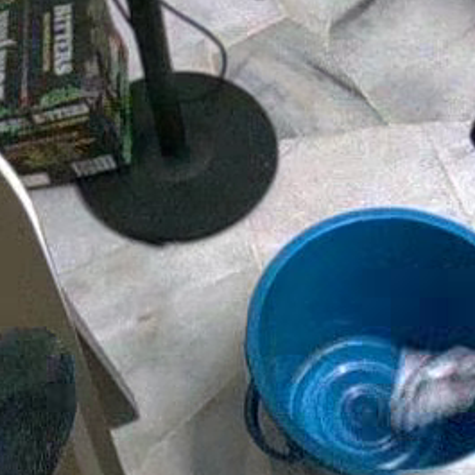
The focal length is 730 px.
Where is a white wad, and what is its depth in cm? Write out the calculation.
Pixel: (438, 380)
Edges: (435, 354), (437, 422)
Span in pixels = sqrt((437 - 435)**2 + (422 - 354)**2) = 68 px
Actual span ~ 7.3 cm
Depth = focal length * actual span / span in pixels = 730 * 7.3 / 68 = 78.4 cm
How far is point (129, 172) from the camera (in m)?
0.981
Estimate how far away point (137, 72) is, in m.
1.053
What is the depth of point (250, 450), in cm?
85.3
